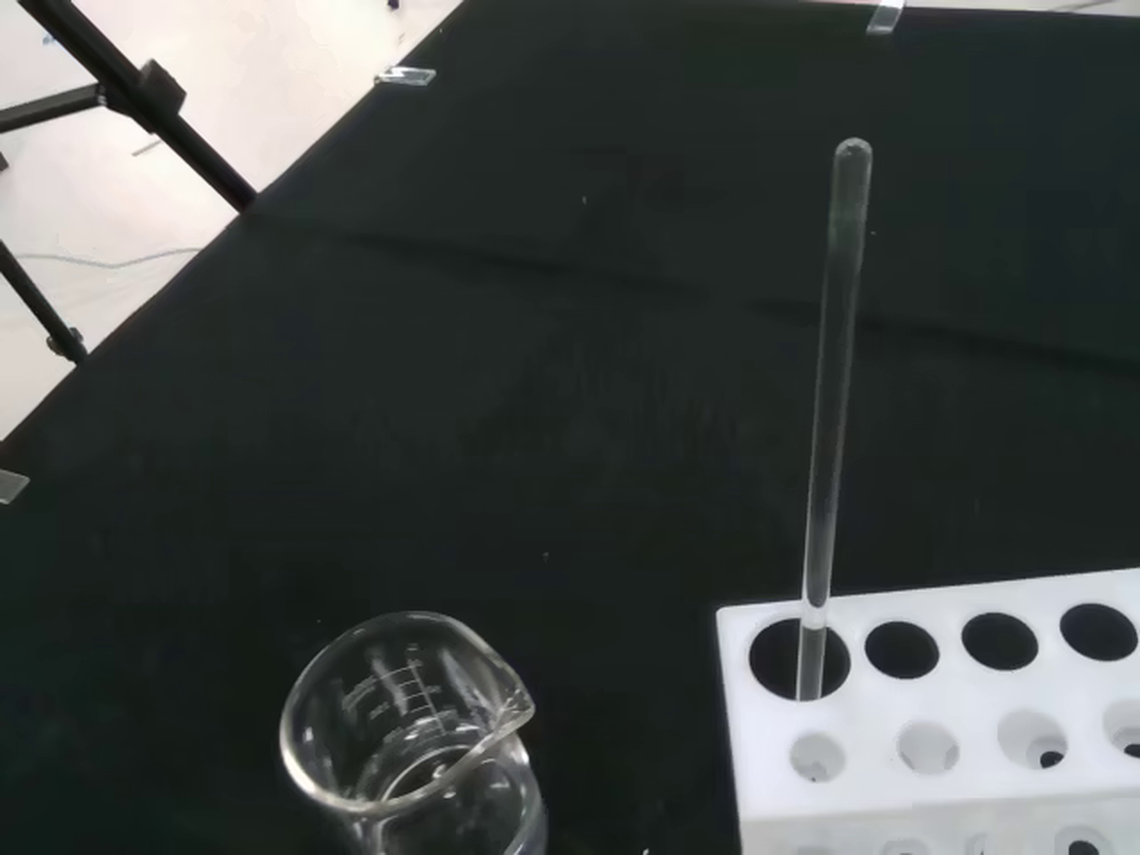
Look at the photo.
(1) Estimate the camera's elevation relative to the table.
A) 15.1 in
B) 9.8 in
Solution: A
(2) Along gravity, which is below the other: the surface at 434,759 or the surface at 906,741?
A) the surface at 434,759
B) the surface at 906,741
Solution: A
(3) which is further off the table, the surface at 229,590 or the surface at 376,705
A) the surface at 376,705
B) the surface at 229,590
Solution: A
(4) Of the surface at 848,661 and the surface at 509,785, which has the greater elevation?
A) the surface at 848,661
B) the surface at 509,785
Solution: A
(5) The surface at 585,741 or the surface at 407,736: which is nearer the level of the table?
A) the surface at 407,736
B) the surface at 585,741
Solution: B
